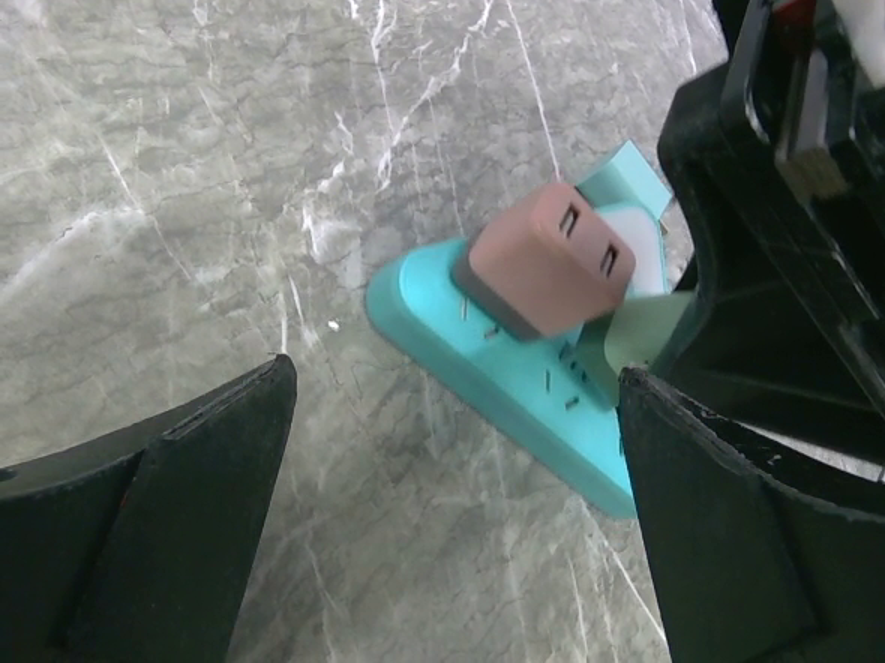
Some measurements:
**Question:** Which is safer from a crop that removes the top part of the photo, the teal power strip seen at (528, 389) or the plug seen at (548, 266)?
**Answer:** the teal power strip

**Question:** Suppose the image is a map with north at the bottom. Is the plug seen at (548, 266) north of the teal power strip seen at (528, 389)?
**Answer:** no

